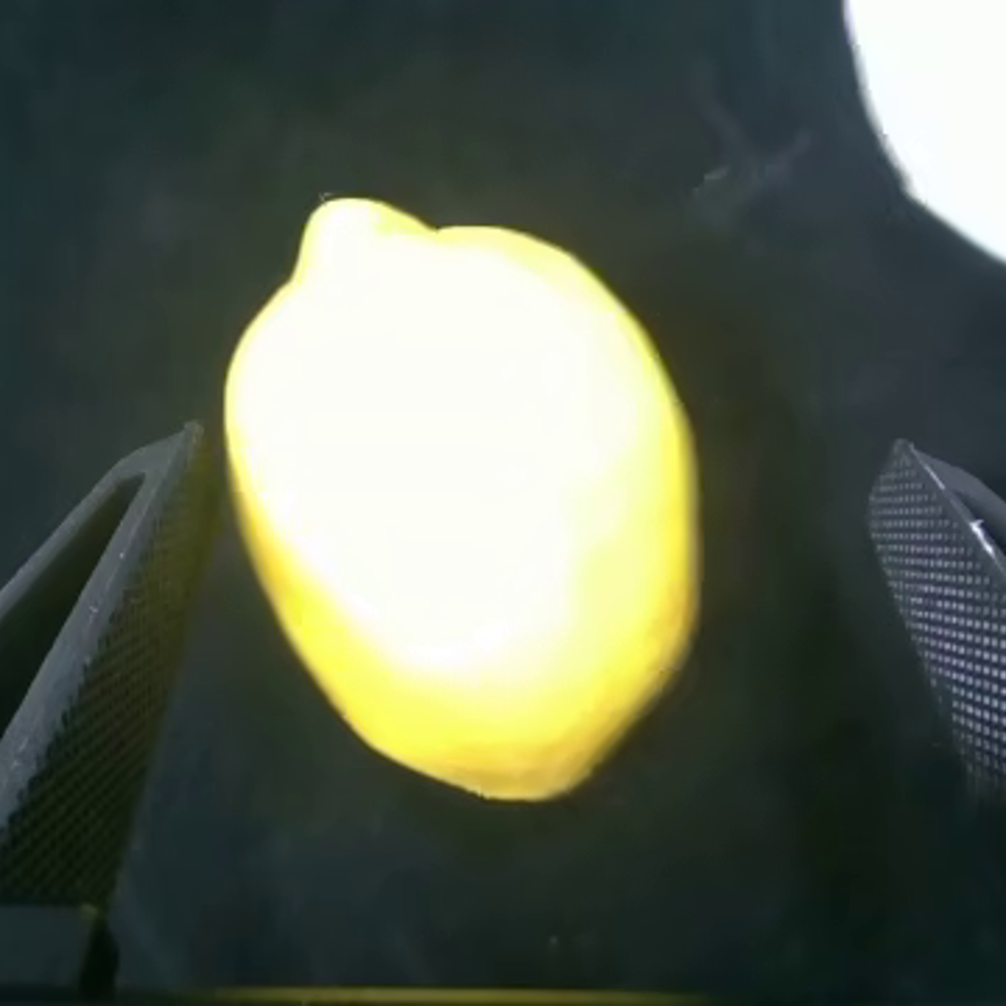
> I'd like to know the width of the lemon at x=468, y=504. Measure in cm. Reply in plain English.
Width-wise, the lemon at x=468, y=504 comes in at 5.6 centimetres.
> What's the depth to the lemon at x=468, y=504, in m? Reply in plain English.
From where the picture was taken, the lemon at x=468, y=504 is about 0.104 metres away.
